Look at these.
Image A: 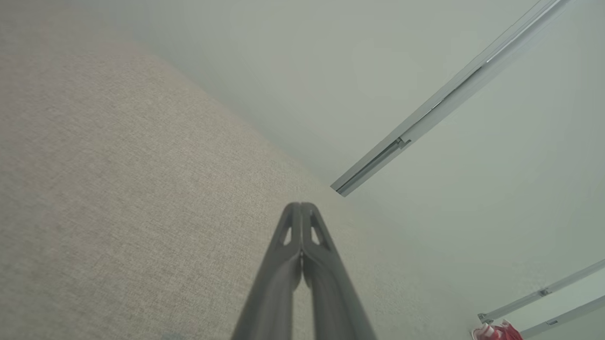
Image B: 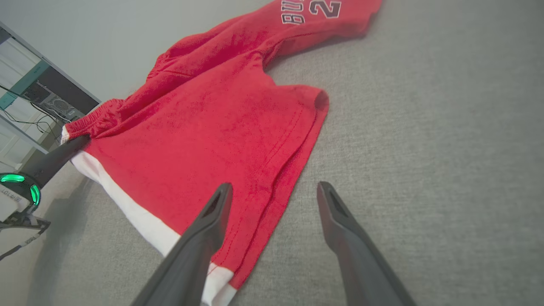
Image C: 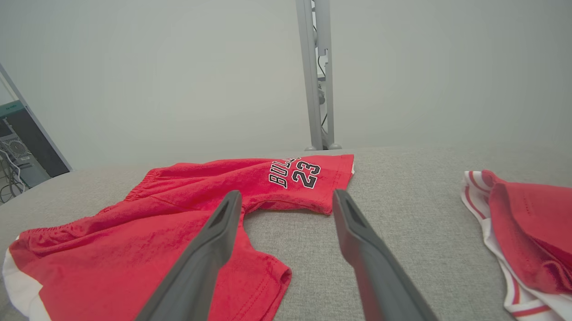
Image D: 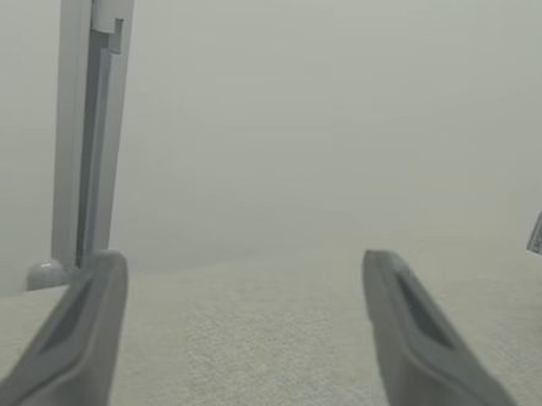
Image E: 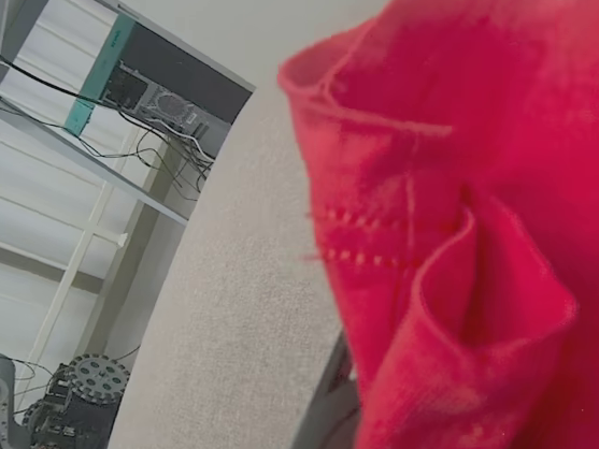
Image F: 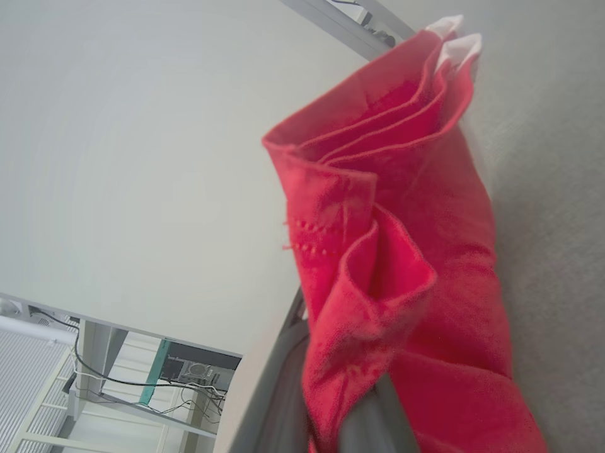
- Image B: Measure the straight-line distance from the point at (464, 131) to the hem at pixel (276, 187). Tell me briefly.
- Just about 107 millimeters.
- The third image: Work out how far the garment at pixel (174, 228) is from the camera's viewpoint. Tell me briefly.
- Close to 235 millimeters.
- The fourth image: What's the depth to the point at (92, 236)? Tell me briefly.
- Close to 668 millimeters.
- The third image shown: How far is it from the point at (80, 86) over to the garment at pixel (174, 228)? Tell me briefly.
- Close to 762 millimeters.
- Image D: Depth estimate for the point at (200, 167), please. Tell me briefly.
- 715 millimeters.
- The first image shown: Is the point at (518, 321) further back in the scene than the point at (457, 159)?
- yes
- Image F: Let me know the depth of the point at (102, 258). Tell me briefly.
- Close to 815 millimeters.
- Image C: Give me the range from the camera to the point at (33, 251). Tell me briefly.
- About 228 millimeters from the camera.
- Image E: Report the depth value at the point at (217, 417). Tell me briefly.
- 315 millimeters.
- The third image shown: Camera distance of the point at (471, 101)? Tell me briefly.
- Around 559 millimeters.
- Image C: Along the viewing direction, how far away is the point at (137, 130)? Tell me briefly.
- Maybe 757 millimeters.
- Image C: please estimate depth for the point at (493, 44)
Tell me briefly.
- It's 488 millimeters away.
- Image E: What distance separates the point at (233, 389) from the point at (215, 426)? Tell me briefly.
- Approximately 24 millimeters.
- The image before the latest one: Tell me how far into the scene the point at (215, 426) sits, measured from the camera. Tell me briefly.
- Its depth is about 313 millimeters.
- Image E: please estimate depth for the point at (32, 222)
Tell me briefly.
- Somewhere near 2009 millimeters.
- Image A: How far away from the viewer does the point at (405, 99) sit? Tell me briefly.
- 674 millimeters, roughly.
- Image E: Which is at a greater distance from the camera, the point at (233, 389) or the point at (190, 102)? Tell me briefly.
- It would be the point at (190, 102).
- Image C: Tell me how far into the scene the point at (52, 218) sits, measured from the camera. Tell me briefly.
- The point at (52, 218) sits about 354 millimeters away.
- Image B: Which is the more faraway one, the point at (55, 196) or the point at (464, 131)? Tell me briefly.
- I think the point at (55, 196).
